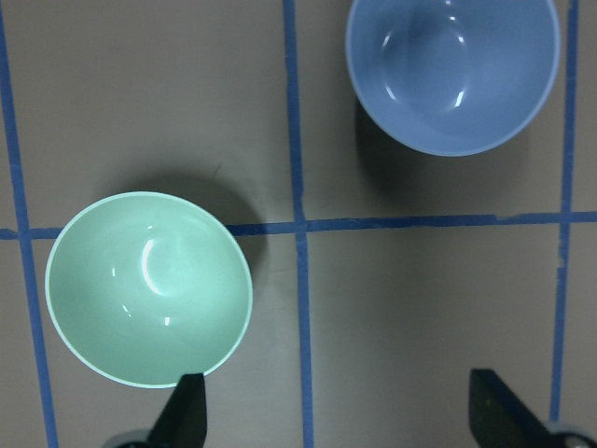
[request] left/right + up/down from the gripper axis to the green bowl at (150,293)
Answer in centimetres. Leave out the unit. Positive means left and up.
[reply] (+14.7, -2.8)
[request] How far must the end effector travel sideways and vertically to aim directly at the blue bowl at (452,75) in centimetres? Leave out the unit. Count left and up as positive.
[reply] (-11.2, +15.9)
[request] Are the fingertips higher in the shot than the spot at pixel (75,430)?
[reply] yes
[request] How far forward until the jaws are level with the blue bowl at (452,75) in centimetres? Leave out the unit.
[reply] 22.0
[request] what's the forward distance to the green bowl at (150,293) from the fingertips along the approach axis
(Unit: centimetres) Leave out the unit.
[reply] 22.0
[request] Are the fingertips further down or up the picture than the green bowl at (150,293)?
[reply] down
